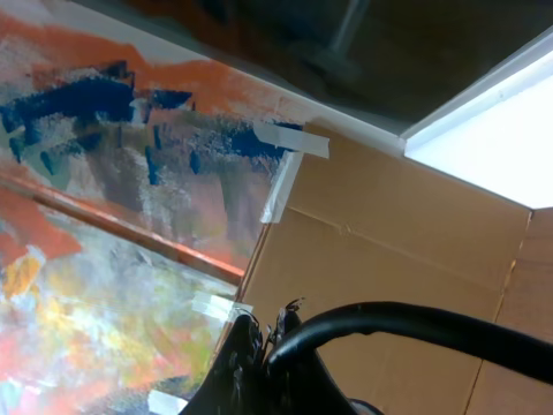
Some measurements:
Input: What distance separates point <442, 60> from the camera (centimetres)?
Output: 64.8 cm
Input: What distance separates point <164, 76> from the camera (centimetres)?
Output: 91.5 cm
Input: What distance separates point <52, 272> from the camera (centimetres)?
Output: 86.4 cm
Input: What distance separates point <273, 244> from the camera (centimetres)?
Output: 90.3 cm
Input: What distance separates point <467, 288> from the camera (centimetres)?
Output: 92.2 cm
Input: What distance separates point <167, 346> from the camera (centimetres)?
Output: 87.2 cm
